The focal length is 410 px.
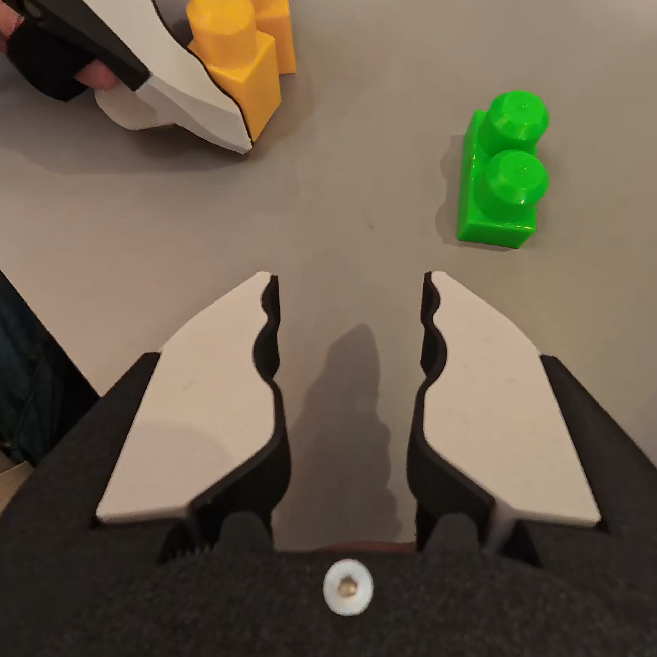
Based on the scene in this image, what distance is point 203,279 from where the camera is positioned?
0.197 m

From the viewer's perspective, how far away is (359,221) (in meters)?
0.201

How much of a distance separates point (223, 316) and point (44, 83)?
16.4 cm

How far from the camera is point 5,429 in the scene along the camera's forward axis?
0.365m

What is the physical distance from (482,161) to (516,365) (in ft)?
0.447

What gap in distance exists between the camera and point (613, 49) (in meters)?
0.219

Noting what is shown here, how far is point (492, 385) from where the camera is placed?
0.269 feet

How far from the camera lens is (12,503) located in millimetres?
67

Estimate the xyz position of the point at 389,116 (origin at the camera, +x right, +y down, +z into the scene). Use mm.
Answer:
(34, -117, 214)

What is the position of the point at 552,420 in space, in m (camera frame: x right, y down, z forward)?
(0.042, 0.017, 0.074)

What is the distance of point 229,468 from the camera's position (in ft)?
0.228

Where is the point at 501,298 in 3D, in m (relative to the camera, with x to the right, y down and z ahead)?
(0.084, -0.016, 0.189)

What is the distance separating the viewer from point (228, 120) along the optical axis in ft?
0.602

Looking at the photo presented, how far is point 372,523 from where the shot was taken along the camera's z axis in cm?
17.0

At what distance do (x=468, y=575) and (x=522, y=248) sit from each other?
0.586 ft
